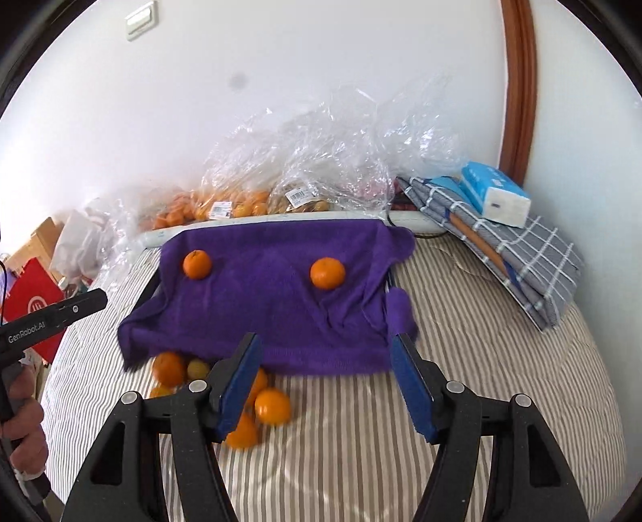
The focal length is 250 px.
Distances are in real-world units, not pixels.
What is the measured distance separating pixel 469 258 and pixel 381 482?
30.7cm

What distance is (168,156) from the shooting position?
1.488ft

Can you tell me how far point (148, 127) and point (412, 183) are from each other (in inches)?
22.12

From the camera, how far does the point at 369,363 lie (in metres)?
0.200

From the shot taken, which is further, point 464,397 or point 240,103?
point 240,103

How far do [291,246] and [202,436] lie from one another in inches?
12.41

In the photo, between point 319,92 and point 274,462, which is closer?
point 274,462

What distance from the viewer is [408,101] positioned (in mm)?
393

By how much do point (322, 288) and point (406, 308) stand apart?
10.0 cm

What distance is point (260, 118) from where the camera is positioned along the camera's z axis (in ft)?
1.369

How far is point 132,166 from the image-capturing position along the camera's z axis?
0.455 metres

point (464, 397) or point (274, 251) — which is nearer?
point (464, 397)

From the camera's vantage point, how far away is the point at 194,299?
0.303 m

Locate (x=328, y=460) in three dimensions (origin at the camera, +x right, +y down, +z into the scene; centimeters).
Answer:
(0.5, 16.4, 15.7)

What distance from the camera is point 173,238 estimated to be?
366 millimetres

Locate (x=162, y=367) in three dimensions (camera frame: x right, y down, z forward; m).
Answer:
(-0.165, 0.107, 0.202)

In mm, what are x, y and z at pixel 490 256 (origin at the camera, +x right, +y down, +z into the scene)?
(214, -8, 262)

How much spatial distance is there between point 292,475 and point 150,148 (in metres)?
0.646

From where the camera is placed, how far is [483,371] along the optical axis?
19.4 centimetres

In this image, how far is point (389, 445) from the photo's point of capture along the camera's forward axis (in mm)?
161

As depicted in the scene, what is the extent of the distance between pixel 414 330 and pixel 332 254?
15.1 cm

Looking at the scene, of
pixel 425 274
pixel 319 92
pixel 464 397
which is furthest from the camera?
pixel 319 92

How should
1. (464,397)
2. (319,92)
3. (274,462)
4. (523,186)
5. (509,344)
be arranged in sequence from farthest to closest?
(523,186) > (319,92) > (509,344) > (274,462) > (464,397)
